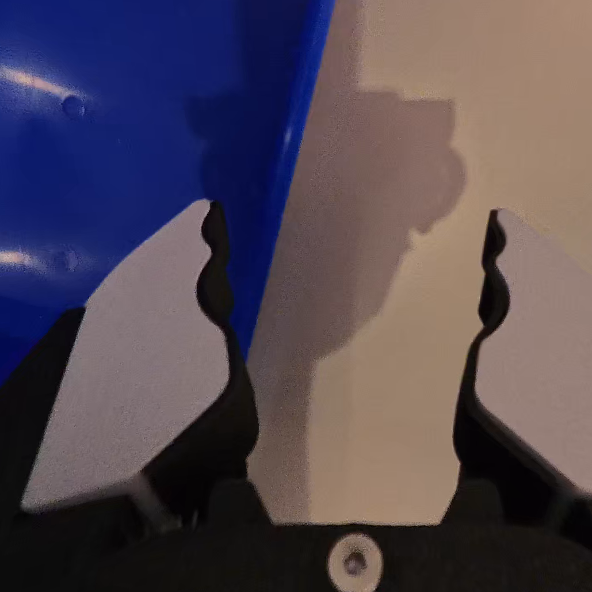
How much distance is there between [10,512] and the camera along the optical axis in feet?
0.213

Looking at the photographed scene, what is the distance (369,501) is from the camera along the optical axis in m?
0.301

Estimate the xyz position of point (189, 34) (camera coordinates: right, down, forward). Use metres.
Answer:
(-0.044, -0.113, 0.194)

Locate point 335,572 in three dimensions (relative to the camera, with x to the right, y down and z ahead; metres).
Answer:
(0.005, 0.028, 0.053)

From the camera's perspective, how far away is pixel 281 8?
184mm

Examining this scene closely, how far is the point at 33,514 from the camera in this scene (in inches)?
2.55

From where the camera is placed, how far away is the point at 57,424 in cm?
7.4

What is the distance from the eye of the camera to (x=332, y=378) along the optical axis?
0.866ft

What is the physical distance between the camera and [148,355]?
0.083m

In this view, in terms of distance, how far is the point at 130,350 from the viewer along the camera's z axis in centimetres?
8.4

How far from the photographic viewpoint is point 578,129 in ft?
0.620

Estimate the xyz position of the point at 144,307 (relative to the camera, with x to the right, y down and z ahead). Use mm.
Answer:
(-27, 1, 93)
